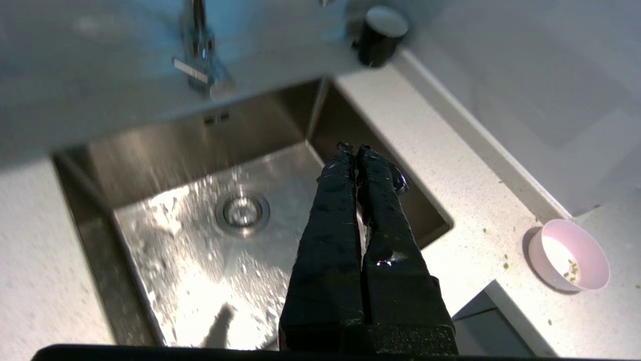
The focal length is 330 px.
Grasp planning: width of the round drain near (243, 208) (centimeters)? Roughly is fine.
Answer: 11cm
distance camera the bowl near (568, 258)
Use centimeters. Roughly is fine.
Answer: 56cm
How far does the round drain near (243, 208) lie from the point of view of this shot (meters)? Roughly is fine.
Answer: 0.70m
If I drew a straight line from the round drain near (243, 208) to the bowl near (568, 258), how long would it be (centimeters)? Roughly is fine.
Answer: 62cm
